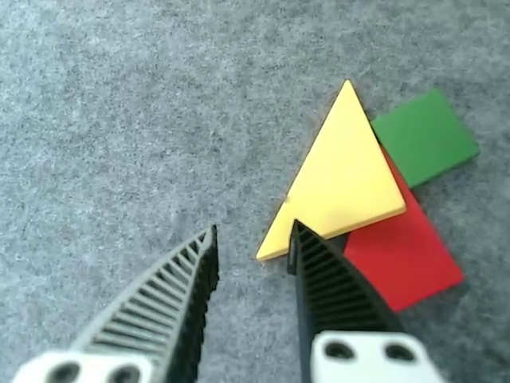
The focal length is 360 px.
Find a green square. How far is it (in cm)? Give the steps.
Pixel: (426, 136)
Edge pixels: (406, 102), (444, 171)
Apparent size = sqrt((444 - 406)^2 + (171 - 102)^2) = 79 px
Real size: about 3.6 cm
Depth = focal length * real size / apparent size = 360 * 3.6 / 79 = 16.4 cm
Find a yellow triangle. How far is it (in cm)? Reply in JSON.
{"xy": [343, 179], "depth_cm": 15.8}
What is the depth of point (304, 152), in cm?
17.8
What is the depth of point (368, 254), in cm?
15.5
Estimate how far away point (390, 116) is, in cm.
16.5
